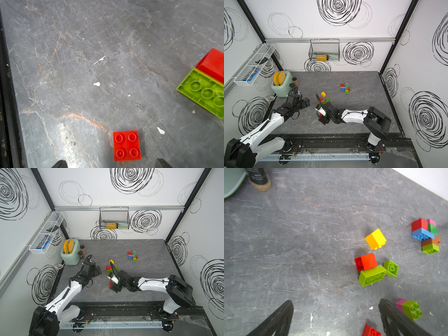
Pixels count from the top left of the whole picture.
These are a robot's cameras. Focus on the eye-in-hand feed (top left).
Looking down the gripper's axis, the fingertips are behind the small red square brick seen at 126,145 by 38 millimetres.
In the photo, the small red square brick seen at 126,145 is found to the right of the gripper.
